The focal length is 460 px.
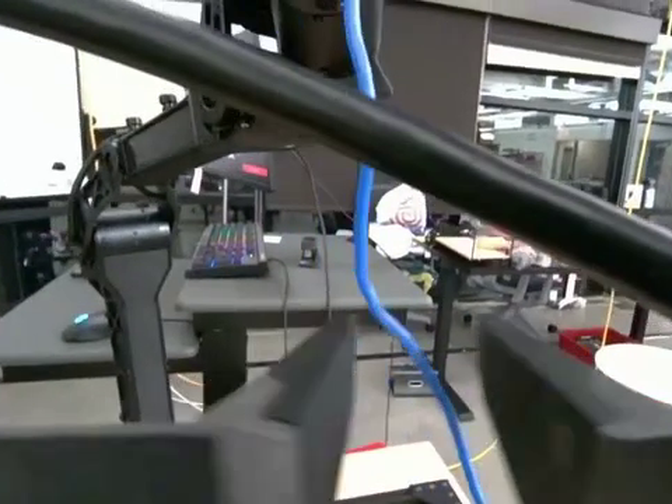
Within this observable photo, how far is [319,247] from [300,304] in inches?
15.22

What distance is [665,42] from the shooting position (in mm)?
3311

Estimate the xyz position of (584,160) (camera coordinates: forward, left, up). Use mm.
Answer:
(3732, -2158, 797)

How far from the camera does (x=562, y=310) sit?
11.709ft

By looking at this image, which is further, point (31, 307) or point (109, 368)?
point (31, 307)

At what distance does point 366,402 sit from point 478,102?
231.8 centimetres

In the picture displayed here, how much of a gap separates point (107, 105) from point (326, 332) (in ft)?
10.377

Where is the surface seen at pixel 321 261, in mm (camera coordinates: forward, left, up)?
(1064, 31, -21)

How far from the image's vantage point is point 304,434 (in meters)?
0.062

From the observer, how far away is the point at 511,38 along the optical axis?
10.688 feet

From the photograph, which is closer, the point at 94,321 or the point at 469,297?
the point at 94,321

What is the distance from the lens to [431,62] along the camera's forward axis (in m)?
3.154

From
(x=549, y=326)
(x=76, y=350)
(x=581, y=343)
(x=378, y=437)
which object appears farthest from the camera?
(x=549, y=326)

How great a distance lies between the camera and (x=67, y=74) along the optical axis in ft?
8.508

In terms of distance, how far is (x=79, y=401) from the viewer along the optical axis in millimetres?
2252

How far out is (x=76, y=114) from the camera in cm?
266.0

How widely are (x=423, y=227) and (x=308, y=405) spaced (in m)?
2.955
